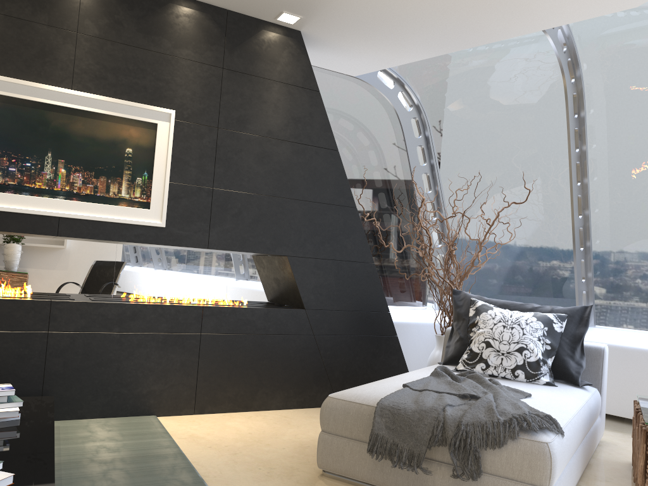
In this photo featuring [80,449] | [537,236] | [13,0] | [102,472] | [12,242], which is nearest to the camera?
[102,472]

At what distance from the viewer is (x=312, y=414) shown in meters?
4.17

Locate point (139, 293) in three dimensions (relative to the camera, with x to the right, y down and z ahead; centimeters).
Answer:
(-129, 35, 392)

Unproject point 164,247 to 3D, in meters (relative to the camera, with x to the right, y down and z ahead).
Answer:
(-1.19, 0.03, 4.19)

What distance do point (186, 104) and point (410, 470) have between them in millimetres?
2768

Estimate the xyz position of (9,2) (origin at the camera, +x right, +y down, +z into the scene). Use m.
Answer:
(-1.91, -1.46, 3.40)

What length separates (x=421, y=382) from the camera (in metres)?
3.14

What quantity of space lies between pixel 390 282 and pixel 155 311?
2738 mm

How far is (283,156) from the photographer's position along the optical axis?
4.25 metres

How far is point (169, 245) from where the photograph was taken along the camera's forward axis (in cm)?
384

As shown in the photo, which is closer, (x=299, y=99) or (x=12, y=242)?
(x=12, y=242)

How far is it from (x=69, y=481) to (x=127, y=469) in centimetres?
29

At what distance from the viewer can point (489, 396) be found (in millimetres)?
2702

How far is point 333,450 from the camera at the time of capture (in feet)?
9.43

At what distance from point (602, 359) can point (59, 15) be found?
4254 millimetres

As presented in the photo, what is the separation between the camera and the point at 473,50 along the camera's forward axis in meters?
5.15

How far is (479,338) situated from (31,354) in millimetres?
2849

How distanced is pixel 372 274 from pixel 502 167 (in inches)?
76.4

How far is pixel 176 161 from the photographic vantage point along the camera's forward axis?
387 cm

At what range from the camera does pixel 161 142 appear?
3808 millimetres

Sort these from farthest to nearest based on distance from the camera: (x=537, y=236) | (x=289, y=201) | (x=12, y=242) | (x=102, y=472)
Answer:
(x=537, y=236) > (x=289, y=201) > (x=12, y=242) > (x=102, y=472)

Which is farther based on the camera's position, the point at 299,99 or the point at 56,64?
the point at 299,99

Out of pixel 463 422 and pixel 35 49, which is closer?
pixel 463 422
